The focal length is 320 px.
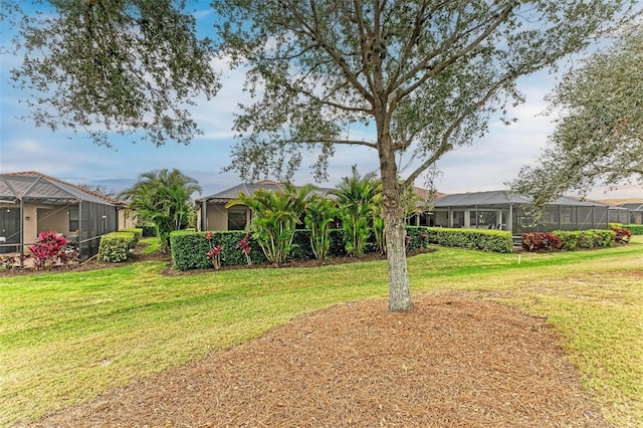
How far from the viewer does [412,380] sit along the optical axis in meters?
2.96

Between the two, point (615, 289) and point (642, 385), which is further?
point (615, 289)

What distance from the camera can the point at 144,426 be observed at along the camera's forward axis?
2580 millimetres

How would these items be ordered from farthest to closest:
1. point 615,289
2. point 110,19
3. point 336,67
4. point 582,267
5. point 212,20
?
point 582,267 → point 615,289 → point 336,67 → point 212,20 → point 110,19

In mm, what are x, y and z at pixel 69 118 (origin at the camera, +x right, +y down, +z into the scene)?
(-3341, -1274, 4297)

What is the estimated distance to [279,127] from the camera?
17.9ft

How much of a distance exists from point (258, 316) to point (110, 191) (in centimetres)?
3640

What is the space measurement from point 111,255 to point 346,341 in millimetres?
11703

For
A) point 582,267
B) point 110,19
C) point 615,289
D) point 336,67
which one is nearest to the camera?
point 110,19

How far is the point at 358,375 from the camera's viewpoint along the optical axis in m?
3.06

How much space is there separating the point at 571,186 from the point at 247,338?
9492 millimetres

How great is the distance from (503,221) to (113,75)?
933 inches

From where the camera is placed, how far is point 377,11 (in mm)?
4535

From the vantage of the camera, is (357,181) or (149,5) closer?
(149,5)

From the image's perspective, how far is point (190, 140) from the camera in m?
4.96

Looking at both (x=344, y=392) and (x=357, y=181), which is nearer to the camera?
(x=344, y=392)

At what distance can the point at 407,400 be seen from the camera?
8.86 ft

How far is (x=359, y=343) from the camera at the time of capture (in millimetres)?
3717

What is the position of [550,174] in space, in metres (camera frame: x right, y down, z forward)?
(6.51, -1.13, 9.22)

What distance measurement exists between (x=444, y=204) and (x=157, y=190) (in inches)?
781

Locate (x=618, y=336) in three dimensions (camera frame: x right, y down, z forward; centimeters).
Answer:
(385, 159, 420)

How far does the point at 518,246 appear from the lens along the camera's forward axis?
1736cm

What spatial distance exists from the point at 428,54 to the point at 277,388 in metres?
4.94
